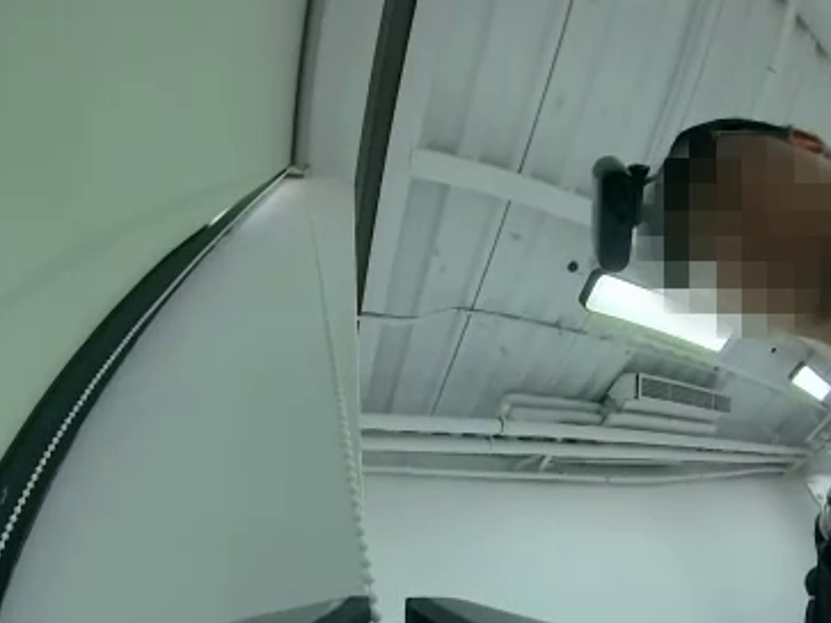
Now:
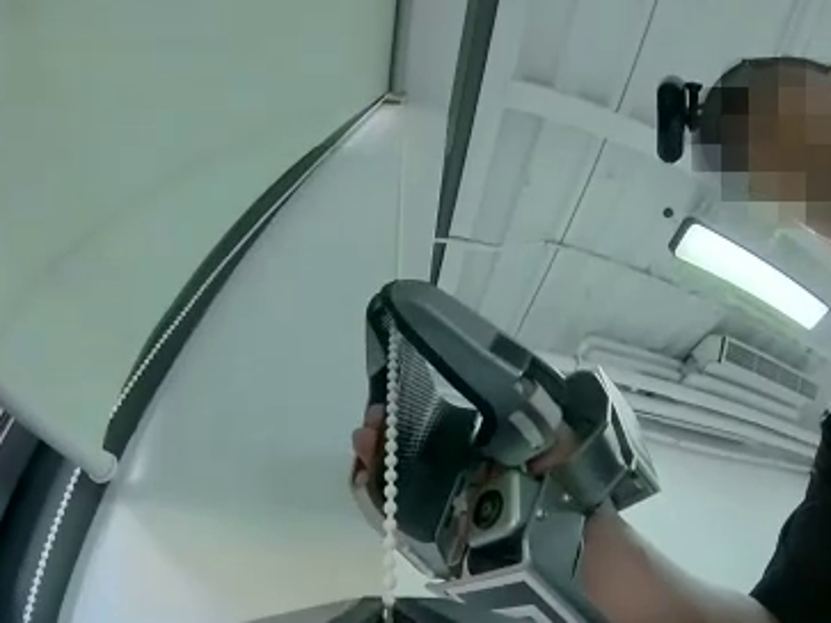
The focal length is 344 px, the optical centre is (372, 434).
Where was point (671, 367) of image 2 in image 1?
[591, 411]
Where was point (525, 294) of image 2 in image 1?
[442, 362]
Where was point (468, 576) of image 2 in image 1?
out of view
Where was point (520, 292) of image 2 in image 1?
[437, 360]
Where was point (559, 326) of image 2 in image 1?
[478, 389]
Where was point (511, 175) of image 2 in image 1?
[419, 245]
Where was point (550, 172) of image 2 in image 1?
[458, 240]
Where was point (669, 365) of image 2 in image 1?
[588, 409]
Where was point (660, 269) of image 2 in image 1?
[569, 320]
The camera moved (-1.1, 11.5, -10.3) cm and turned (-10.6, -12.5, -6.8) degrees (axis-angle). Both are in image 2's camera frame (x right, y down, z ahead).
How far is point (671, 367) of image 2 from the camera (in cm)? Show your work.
Match in image 1: (591, 411)
Lens distortion: too large to triangulate
Depth by eye: about 172.0 cm
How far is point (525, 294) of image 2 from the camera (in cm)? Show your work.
Match in image 1: (442, 362)
Lens distortion: too large to triangulate
Depth by eye: about 171.7 cm
